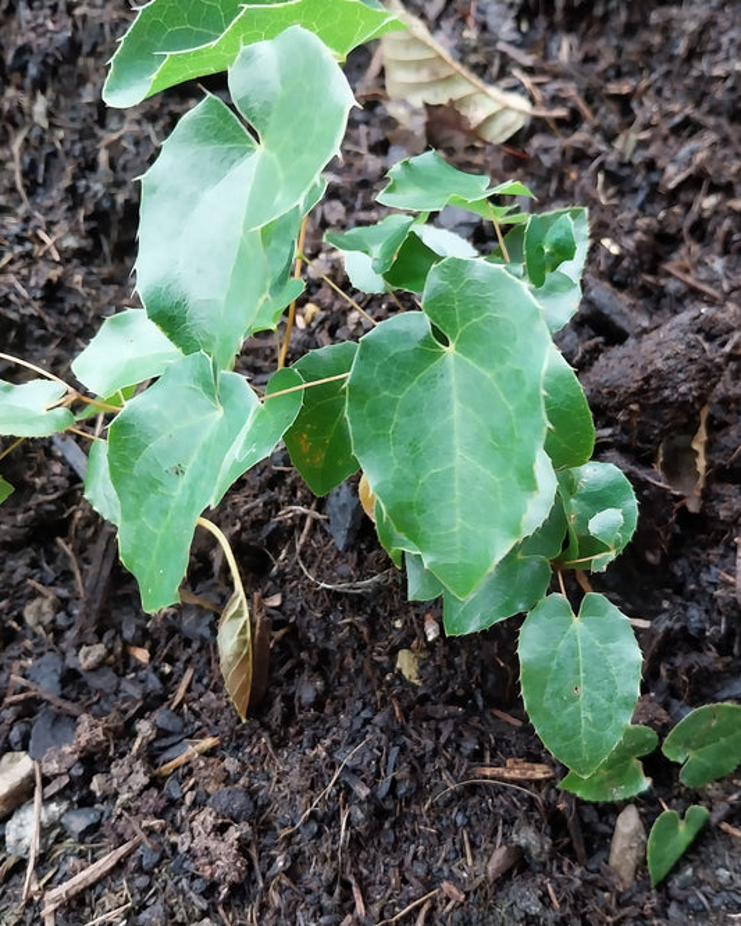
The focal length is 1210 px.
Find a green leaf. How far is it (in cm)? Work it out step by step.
Location: (453, 419)
Endpoints: (448, 588), (462, 260)
Size in the image = √((462 - 448)² + (588 - 260)²) = 328 px
Physical size ≈ 6.8 cm
Depth = focal length · physical size / size in the image = 1210 · 6.8 / 328 = 25.1 cm
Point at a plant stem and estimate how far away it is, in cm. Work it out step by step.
Location: (294, 303)
Endpoints: (281, 369), (306, 216)
Size in the image = √((306 - 281)² + (369 - 216)²) = 155 px
Physical size ≈ 4.1 cm
Depth = focal length · physical size / size in the image = 1210 · 4.1 / 155 = 32.0 cm
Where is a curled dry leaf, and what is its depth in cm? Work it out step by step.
Location: (237, 651)
Endpoints: (237, 588), (242, 719)
Size in the image = √((242 - 237)² + (719 - 588)²) = 131 px
Physical size ≈ 3.5 cm
Depth = focal length · physical size / size in the image = 1210 · 3.5 / 131 = 32.3 cm
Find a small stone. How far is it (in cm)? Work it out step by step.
Location: (627, 846)
Endpoints: (624, 889), (631, 804)
Size in the image = √((631 - 624)² + (889 - 804)²) = 85 px
Physical size ≈ 2.2 cm
Depth = focal length · physical size / size in the image = 1210 · 2.2 / 85 = 31.3 cm
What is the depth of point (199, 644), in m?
0.347
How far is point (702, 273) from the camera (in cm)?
37.6
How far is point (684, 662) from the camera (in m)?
0.326
